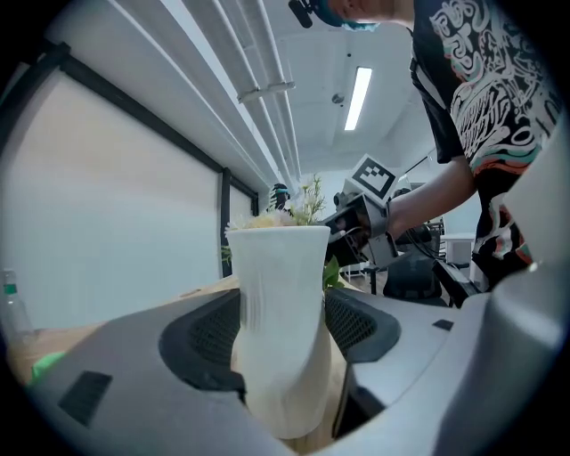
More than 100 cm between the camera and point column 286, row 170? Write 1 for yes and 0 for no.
1
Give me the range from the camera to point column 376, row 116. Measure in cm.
~206.7 cm
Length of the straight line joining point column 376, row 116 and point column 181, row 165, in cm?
~358.5 cm
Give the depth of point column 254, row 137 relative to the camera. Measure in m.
~1.244 m
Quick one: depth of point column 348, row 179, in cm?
~17.1 cm
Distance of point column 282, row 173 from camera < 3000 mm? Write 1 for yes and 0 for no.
1
